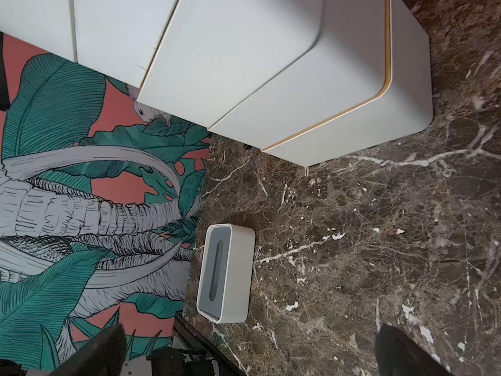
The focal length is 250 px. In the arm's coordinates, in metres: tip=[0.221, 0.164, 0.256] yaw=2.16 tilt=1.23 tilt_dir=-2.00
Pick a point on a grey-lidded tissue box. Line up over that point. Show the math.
Grey-lidded tissue box: at (224, 286)
Where the gripper would land: (485, 336)
Offset right in the picture ≈ -0.358 m
Offset up in the picture ≈ 0.072 m
Picture right, in the arm's axes = (cos(yaw), sin(yaw)) = (cos(2.16), sin(2.16)) = (-0.556, 0.831)
Picture up, in the arm's axes = (-sin(yaw), cos(yaw)) = (-0.831, -0.556)
Move = offset right * picture right + offset up * picture up = -0.358 * (-0.556, 0.831) + 0.072 * (-0.831, -0.556) = (0.139, -0.338) m
New position = tip + move = (0.221, 0.164) + (0.139, -0.338) = (0.360, -0.174) m
Distance to move = sqrt(0.139^2 + (-0.338)^2) = 0.365 m
Lined up before the move (within 0.02 m)? 0.365 >= 0.02, so no
